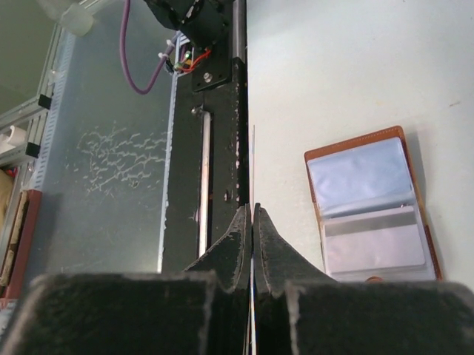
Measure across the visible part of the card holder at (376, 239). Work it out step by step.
Physical size ≈ 10.0 cm
Edges: (319, 228), (422, 201)
Size in the image = √((422 - 319)² + (228 - 201)²) = 106 px
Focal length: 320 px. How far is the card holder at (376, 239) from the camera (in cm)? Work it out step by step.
Distance = focal length × physical size / size in the image = 320 × 10.0 / 106 = 30.2 cm
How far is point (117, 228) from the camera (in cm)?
49.3
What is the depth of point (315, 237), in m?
0.344
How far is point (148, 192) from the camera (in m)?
0.482
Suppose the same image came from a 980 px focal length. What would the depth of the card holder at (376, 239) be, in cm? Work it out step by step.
Distance = focal length × physical size / size in the image = 980 × 10.0 / 106 = 92.5 cm
